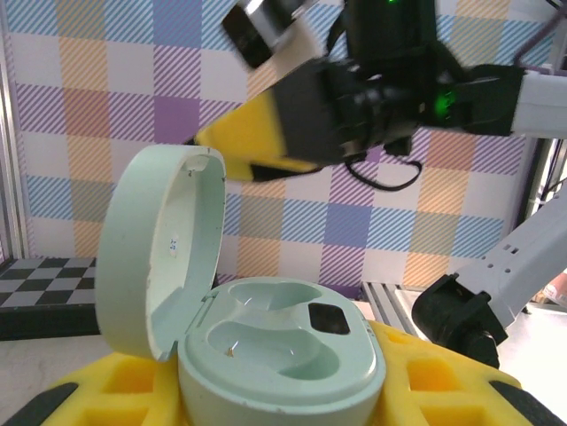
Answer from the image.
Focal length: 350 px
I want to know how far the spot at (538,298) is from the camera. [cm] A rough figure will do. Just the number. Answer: 70
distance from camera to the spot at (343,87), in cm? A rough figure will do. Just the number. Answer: 21
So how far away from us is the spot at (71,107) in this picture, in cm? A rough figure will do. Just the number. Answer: 66
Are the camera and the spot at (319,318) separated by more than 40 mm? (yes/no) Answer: yes
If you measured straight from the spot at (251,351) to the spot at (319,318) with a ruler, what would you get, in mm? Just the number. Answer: 18
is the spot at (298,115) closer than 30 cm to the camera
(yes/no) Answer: yes
